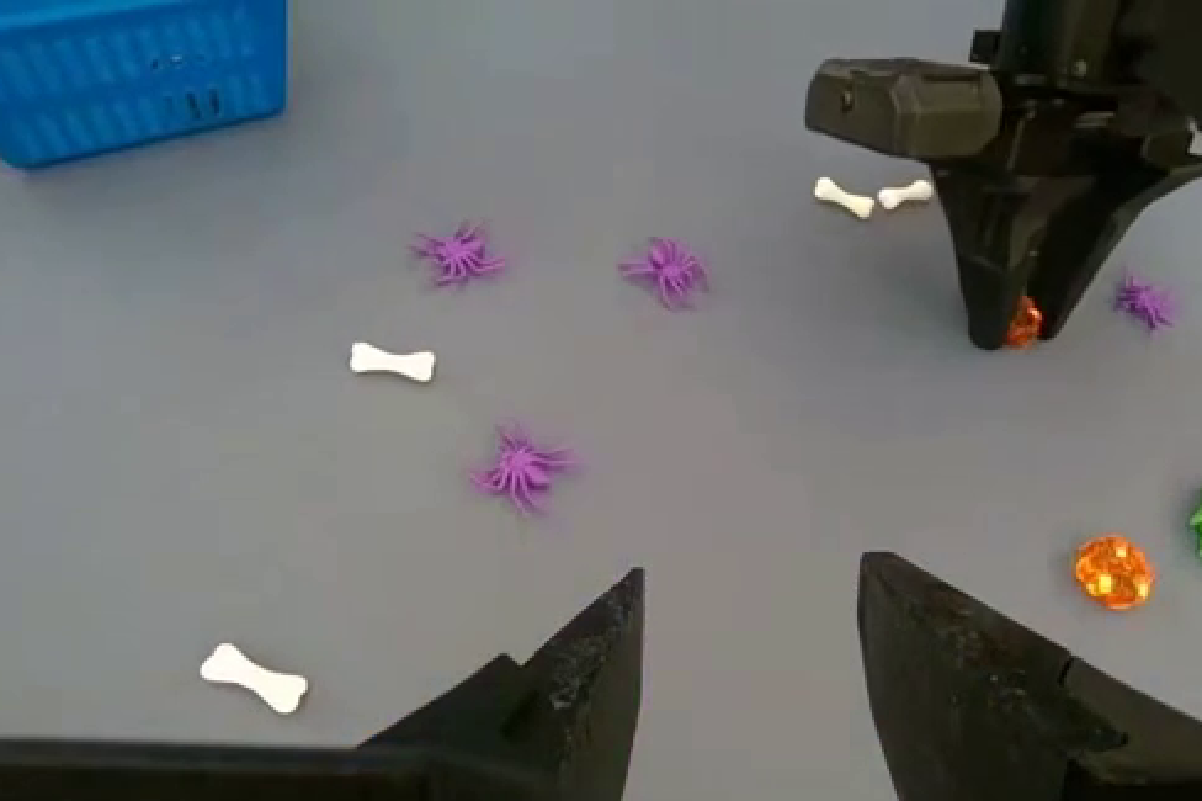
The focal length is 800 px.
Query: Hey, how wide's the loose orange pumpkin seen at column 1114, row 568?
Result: The loose orange pumpkin seen at column 1114, row 568: about 2.5 cm.
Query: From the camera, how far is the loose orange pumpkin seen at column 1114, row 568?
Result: Around 25.8 cm.
